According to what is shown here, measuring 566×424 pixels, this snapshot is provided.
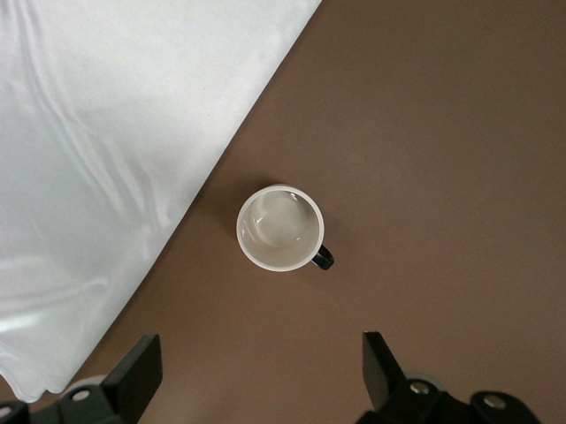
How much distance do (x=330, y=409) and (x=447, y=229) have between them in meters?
0.31

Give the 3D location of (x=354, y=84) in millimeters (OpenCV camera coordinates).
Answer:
(86, -161, 426)

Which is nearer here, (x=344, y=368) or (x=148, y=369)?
(x=148, y=369)

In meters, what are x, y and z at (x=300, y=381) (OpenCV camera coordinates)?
(0.022, 0.241, 0.488)

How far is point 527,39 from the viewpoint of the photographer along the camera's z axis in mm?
414

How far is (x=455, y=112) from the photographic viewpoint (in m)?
0.43

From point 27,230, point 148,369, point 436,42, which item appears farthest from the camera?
point 27,230

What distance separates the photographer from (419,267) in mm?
460

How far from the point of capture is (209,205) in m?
0.45

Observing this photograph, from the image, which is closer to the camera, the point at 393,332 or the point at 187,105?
the point at 187,105

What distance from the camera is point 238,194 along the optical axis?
45.0cm

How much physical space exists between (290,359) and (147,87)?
1.354 feet

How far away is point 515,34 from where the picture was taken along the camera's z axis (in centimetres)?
41.4

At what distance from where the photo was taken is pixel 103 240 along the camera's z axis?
1.505 feet

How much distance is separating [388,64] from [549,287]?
37.0cm

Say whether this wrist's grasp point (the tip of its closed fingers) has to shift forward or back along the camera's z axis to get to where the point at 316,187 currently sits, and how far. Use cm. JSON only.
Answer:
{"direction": "forward", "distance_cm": 28.3}

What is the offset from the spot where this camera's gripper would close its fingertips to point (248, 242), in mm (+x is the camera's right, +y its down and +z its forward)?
(-32, -26, 231)

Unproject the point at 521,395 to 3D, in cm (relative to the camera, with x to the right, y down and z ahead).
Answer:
(33.8, 26.1, 48.6)

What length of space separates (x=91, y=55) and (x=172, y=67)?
0.10m

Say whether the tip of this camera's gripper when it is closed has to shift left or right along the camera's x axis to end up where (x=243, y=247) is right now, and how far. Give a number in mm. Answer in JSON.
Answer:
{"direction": "left", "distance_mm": 34}

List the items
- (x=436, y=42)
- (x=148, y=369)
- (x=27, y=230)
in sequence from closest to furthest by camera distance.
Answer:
(x=148, y=369)
(x=436, y=42)
(x=27, y=230)

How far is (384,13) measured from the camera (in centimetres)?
41.3

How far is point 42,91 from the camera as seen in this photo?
431 mm

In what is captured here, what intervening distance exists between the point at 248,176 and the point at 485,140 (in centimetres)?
30.7

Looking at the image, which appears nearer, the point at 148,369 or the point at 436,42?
the point at 148,369

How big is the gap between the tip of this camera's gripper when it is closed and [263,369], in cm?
36.2

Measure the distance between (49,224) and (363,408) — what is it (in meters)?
0.51
